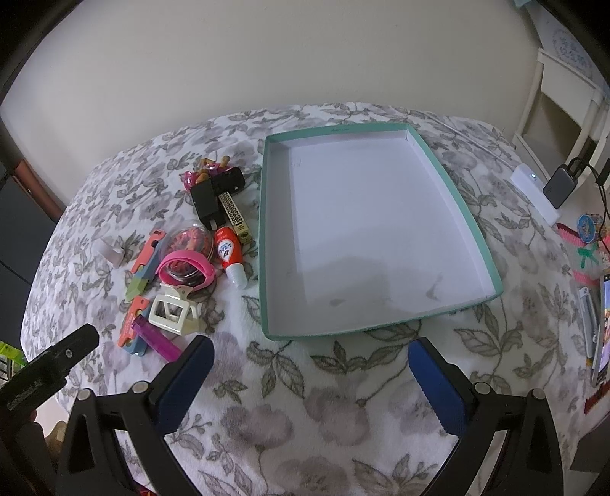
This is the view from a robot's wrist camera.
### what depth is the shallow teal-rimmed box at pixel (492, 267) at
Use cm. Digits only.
18.3

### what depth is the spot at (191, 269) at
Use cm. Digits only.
23.5

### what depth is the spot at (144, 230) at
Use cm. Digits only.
30.1

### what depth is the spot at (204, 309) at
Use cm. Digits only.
22.9

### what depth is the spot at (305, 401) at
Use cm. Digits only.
17.8

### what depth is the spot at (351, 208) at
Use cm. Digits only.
26.2

